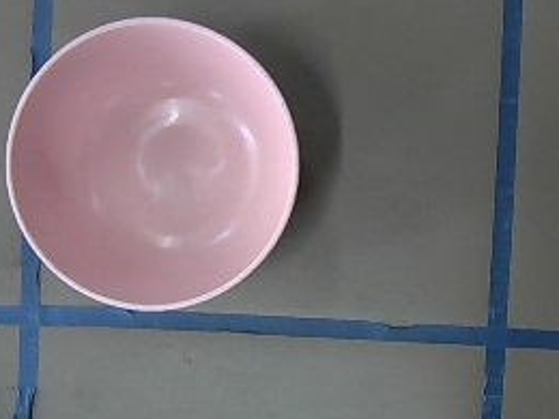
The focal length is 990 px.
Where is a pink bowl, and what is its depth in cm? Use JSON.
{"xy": [153, 155], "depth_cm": 50.6}
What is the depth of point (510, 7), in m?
0.510
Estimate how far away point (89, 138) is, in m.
0.495
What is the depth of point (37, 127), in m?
0.468
